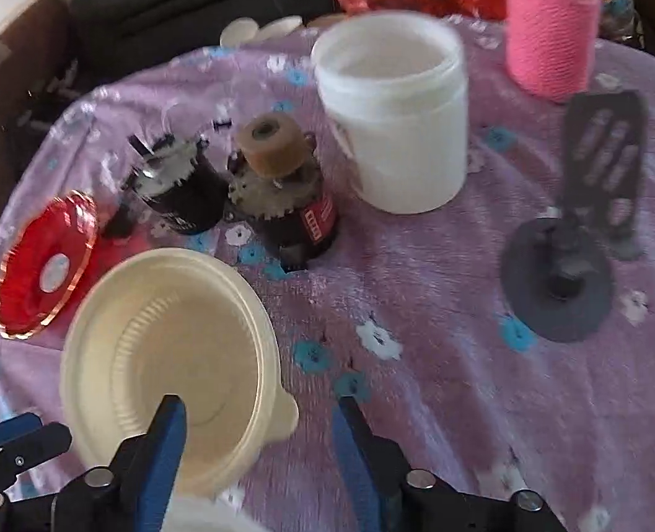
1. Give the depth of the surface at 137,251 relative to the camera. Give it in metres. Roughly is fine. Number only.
0.29
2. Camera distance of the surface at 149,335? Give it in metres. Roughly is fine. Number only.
0.22
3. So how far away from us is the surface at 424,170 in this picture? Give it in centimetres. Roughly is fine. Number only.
21
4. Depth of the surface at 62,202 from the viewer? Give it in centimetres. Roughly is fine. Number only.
32
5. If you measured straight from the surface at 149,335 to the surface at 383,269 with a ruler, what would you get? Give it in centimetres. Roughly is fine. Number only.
15
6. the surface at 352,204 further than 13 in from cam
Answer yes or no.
No.
